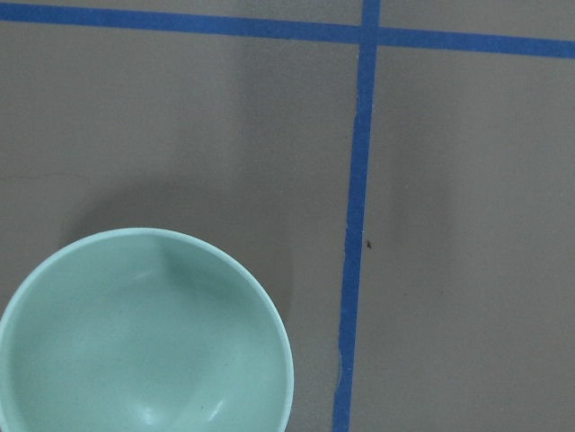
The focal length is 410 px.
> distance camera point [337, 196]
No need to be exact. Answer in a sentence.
The distance from the camera to point [337, 196] is 9 inches.
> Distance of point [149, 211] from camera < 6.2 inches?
No
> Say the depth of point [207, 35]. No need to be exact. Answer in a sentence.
From the lens, point [207, 35] is about 9 inches away.
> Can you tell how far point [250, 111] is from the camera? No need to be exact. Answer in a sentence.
The depth of point [250, 111] is 9 inches.
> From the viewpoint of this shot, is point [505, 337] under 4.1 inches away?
No
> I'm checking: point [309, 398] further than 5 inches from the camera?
Yes
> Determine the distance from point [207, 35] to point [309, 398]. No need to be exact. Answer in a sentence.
Point [207, 35] and point [309, 398] are 9 inches apart.
